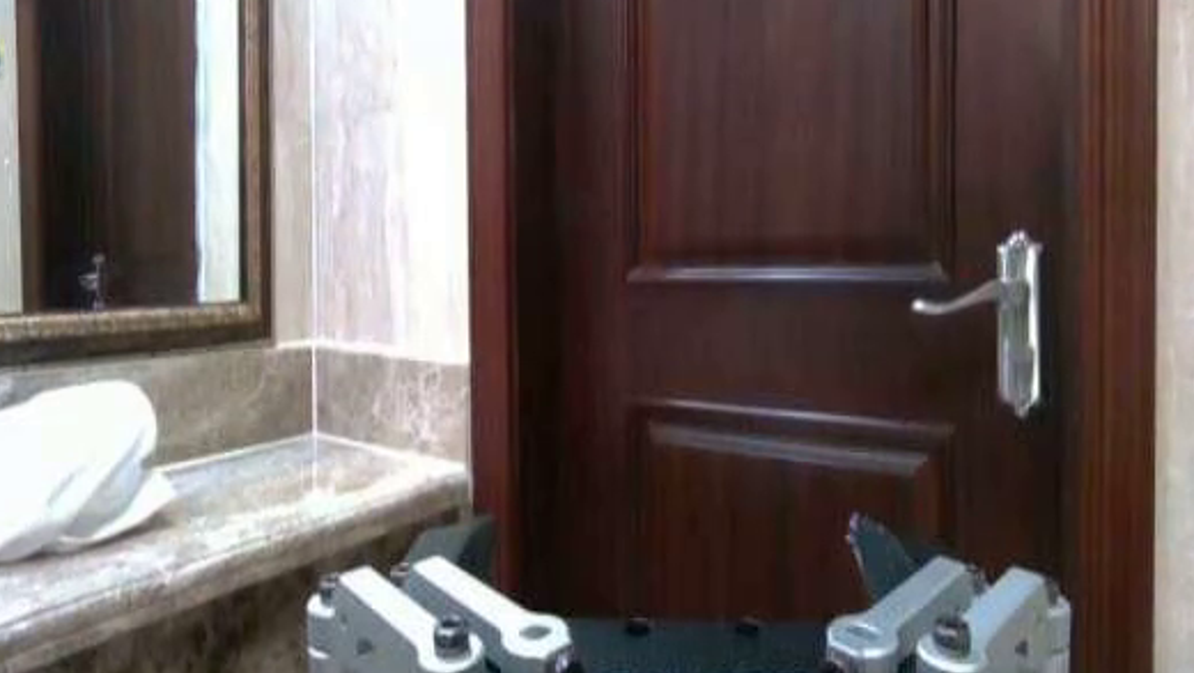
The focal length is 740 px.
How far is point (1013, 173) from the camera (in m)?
0.784
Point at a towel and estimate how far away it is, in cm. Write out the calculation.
Location: (42, 469)
Endpoints: (7, 410), (44, 552)
Size in the image = √((44 − 7)² + (552 − 410)²) = 147 px
Real size ≈ 15.6 cm
Depth = focal length × real size / size in the image = 740 × 15.6 / 147 = 78.5 cm
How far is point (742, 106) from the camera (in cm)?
94.4
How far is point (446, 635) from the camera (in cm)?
12.0
